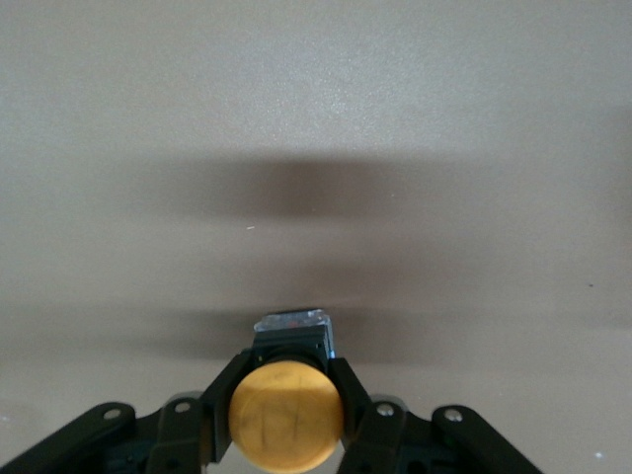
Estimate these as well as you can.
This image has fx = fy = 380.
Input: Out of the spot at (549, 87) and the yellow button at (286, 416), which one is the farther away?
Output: It would be the spot at (549, 87).
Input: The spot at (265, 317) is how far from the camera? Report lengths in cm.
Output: Roughly 20.0 cm.
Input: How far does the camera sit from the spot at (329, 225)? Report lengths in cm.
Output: Somewhere near 19.2 cm.
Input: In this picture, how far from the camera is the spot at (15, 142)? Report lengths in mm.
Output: Maybe 188 mm.
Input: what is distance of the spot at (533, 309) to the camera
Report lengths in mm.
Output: Approximately 200 mm.
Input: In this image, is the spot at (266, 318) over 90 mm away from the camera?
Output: yes
